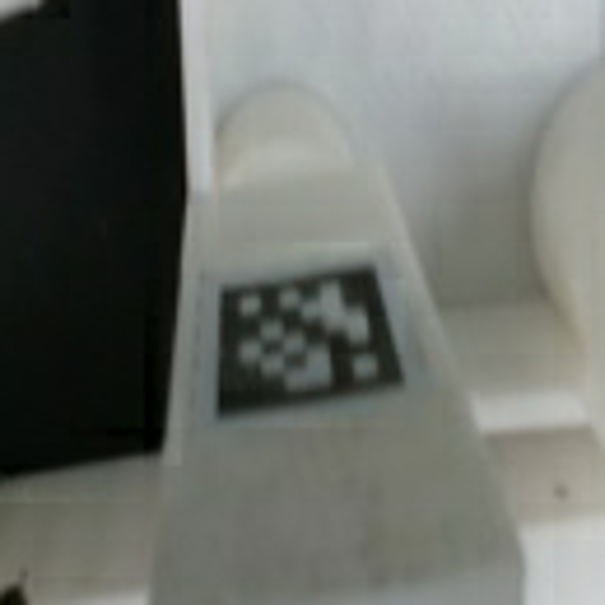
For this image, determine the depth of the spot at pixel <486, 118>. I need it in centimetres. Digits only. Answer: 15.2
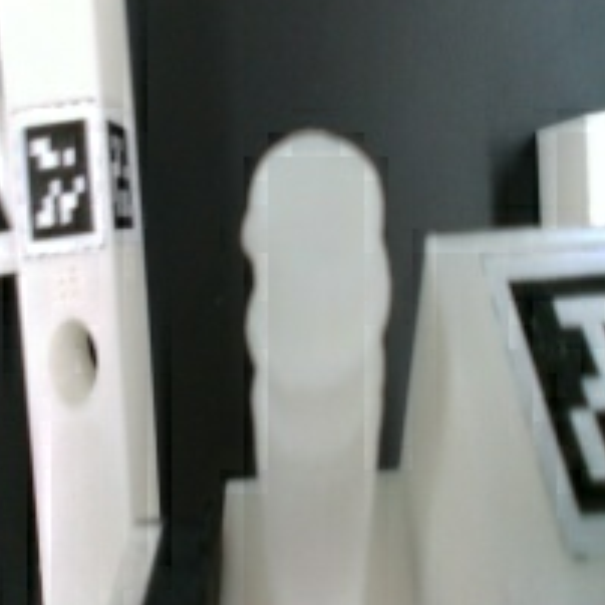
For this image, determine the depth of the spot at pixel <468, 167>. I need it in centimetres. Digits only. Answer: 17.8
